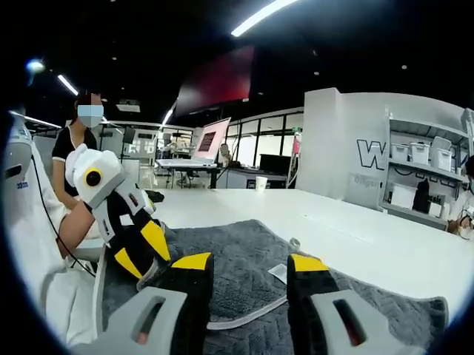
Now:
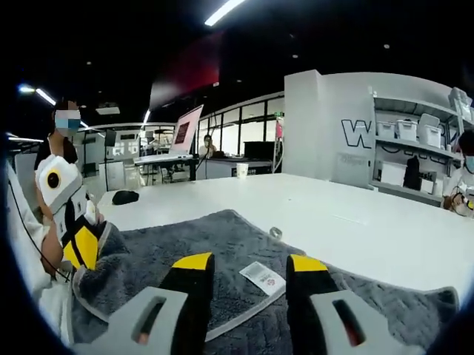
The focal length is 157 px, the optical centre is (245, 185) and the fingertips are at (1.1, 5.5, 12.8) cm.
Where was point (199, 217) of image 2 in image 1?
[227, 223]
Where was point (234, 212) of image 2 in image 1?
[259, 222]
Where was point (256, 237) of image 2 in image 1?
[279, 245]
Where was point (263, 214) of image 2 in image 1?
[282, 226]
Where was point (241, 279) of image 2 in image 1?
[270, 277]
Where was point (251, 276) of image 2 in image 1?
[278, 274]
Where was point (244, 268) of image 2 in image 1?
[272, 269]
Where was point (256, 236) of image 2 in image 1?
[279, 244]
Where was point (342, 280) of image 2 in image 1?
[349, 285]
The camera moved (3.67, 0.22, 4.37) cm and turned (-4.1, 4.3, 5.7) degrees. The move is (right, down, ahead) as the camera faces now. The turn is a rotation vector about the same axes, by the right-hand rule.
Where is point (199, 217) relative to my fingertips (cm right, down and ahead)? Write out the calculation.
Match in image 1: (227, 223)
Lens distortion: small
Corrected for the turn = (227, 223) rotated by (4.1, -4.3, -5.7) degrees = (219, 214)
Parallax in x = 219 - 199 = 20 px
Pixels from centre = 219 - 245 = -26 px
Depth = (focal length * move right - pixels from centre * move ahead) / parallax = (157 * 3.67 - (-26) * 4.37) / 20 = (576.19 - (-113.62)) / 20 = 689.81 / 20 = 34.5 cm
Right of the camera ~ -10.6 cm
Down from the camera ~ 7.3 cm
Offset = (right, down, depth) - fingertips = (-10.6, 7.3, 34.5) - (1.1, 5.5, 12.8) = (-11.7, 1.8, 21.7) cm
Between the fingers? no
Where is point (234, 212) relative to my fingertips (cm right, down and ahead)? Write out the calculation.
Match in image 1: (259, 222)
Lens distortion: small
Corrected for the turn = (259, 222) rotated by (4.1, -4.3, -5.7) degrees = (250, 209)
Parallax in x = 250 - 234 = 16 px
Pixels from centre = 250 - 245 = 5 px
Depth = (focal length * move right - pixels from centre * move ahead) / parallax = (157 * 3.67 - 5 * 4.37) / 16 = (576.19 - 21.85) / 16 = 554.34 / 16 = 34.6 cm
Right of the camera ~ -2.5 cm
Down from the camera ~ 6.1 cm
Offset = (right, down, depth) - fingertips = (-2.5, 6.1, 34.6) - (1.1, 5.5, 12.8) = (-3.6, 0.6, 21.8) cm
Between the fingers? no
